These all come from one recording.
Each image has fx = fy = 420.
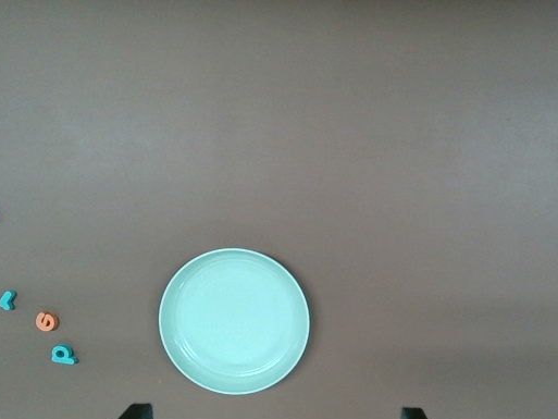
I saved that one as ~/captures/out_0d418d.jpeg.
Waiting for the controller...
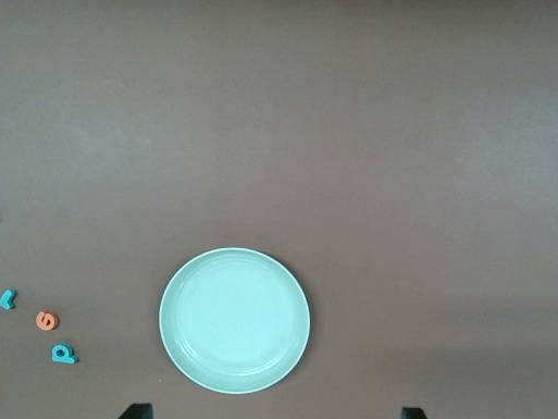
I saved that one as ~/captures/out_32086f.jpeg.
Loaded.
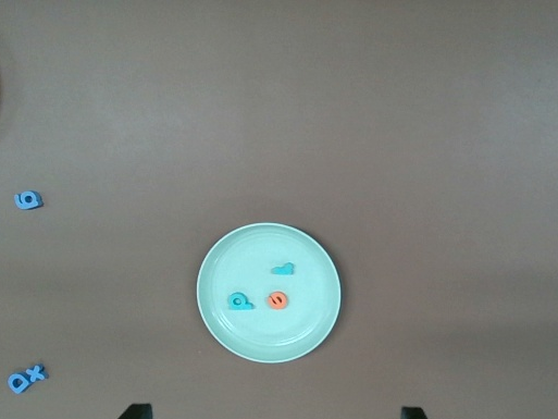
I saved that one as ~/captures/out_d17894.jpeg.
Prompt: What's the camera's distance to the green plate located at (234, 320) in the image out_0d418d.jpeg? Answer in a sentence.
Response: The estimated depth of the green plate located at (234, 320) in the image out_0d418d.jpeg from the camera is 0.574 m.

